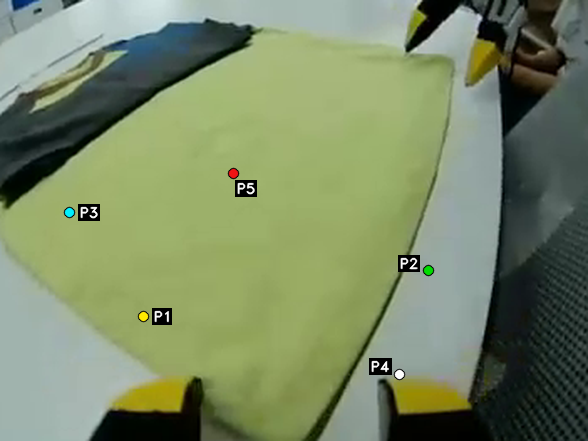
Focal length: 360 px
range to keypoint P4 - 0.13 m
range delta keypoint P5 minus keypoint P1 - 0.06 m
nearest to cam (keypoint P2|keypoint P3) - keypoint P2
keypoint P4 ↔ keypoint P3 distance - 0.20 m
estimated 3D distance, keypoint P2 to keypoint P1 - 0.13 m
